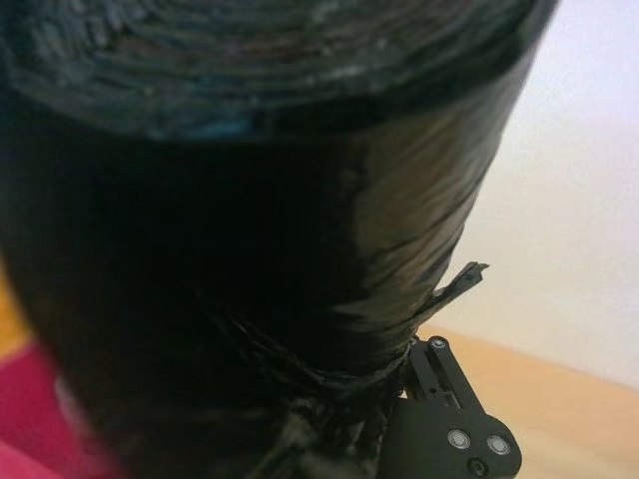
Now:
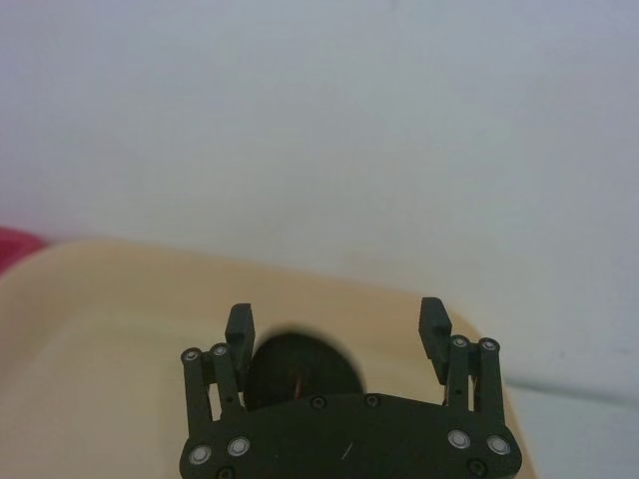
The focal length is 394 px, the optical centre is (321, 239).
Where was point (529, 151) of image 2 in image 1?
out of view
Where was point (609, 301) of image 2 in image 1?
out of view
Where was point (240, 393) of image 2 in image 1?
on the gripper
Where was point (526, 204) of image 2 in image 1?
out of view
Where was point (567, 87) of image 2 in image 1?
out of view
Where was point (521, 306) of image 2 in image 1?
out of view
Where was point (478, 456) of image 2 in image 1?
on the gripper
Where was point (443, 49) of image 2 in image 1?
out of view
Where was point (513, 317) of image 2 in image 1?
out of view
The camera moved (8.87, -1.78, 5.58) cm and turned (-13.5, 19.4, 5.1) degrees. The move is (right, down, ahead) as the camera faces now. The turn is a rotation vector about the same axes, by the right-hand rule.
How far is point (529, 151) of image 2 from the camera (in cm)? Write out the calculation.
Same point in image 1: out of view, so can't triangulate
Estimated depth ≈ 23.3 cm
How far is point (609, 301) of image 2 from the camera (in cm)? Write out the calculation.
Same point in image 1: out of view, so can't triangulate
Estimated depth ≈ 29.5 cm
